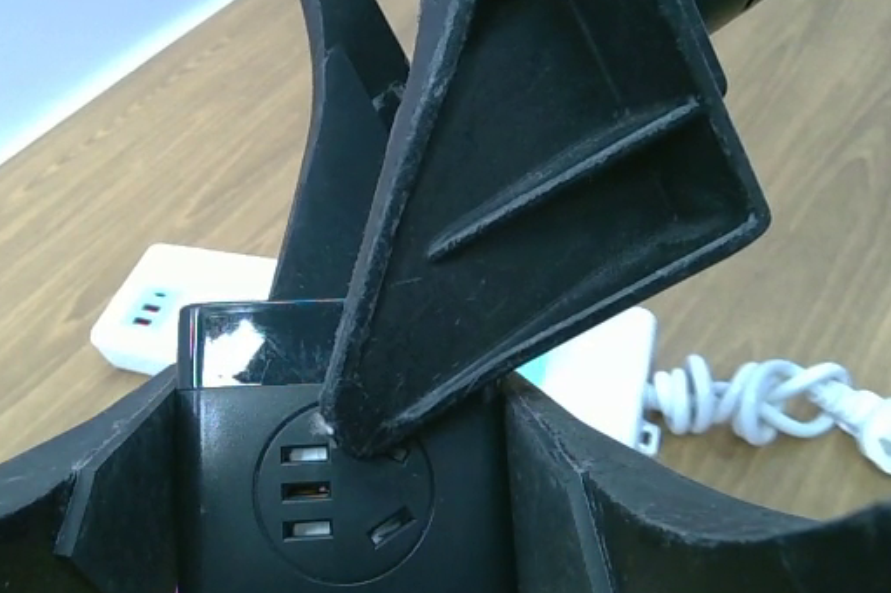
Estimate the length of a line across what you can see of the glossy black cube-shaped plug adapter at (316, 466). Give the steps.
Actual span ~ 5.8 cm
Edges: (179, 476), (504, 453)
Span in pixels = sqrt((504 - 179)**2 + (476 - 453)**2) = 326 px
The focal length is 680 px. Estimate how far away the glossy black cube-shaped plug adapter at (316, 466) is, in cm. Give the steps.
Distance from the camera = focal length * actual span / span in pixels = 680 * 5.8 / 326 = 12.1 cm
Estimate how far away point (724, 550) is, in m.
0.052
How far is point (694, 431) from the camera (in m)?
0.295
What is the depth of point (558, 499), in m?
0.097
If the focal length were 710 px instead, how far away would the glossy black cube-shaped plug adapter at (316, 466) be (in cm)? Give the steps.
Distance from the camera = focal length * actual span / span in pixels = 710 * 5.8 / 326 = 12.6 cm
